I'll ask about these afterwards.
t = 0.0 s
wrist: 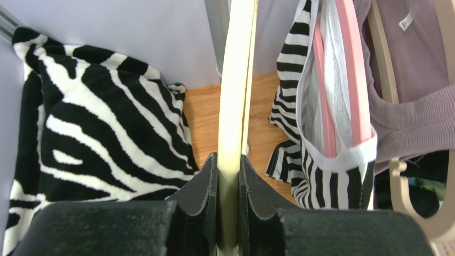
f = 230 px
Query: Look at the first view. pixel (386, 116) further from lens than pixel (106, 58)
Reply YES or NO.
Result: NO
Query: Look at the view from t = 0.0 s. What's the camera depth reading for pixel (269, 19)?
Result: 20.5 inches
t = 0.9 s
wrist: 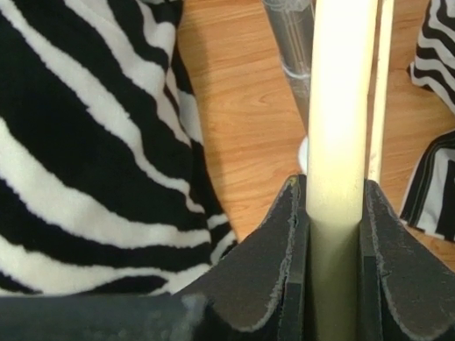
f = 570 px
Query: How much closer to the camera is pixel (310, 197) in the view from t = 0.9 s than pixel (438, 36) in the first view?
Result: 3.2 inches
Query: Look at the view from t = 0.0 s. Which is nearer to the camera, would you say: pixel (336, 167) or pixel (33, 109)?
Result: pixel (336, 167)
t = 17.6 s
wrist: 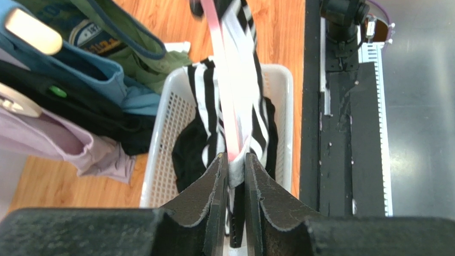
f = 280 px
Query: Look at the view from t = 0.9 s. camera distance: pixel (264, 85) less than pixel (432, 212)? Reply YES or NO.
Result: NO
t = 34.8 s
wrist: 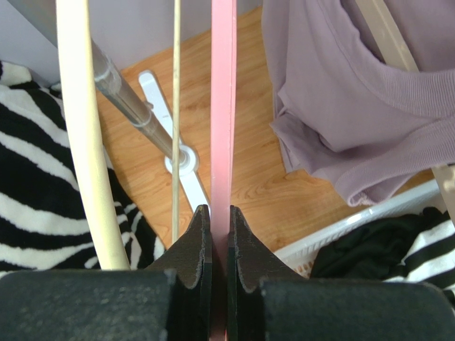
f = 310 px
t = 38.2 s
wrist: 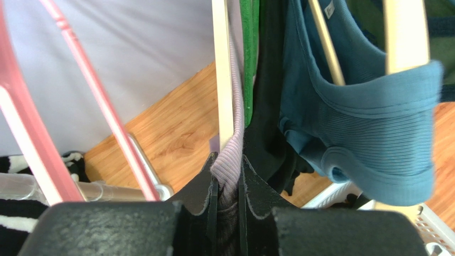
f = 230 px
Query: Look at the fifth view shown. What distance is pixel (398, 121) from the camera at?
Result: 4.5 inches
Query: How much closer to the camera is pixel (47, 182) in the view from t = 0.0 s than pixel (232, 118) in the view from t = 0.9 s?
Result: 8.2 inches
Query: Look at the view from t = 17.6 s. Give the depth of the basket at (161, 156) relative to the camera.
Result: 21.7 inches
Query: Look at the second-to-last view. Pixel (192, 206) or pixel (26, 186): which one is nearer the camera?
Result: pixel (26, 186)
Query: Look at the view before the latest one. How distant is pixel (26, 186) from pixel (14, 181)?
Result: 0.6 inches
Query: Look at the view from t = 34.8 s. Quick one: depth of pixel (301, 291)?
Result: 1.3 inches
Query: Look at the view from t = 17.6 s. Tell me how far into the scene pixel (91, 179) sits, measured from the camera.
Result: 26.5 inches
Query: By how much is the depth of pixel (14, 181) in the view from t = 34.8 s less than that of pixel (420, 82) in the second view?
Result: 5.6 inches
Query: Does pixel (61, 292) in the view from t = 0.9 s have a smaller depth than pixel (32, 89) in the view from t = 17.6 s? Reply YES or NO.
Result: NO
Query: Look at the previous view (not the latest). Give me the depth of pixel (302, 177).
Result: 21.4 inches
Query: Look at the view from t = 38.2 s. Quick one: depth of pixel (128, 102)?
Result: 22.3 inches
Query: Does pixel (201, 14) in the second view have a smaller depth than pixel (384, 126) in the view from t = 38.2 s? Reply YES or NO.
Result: NO
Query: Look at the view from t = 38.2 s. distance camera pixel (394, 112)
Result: 4.5 inches
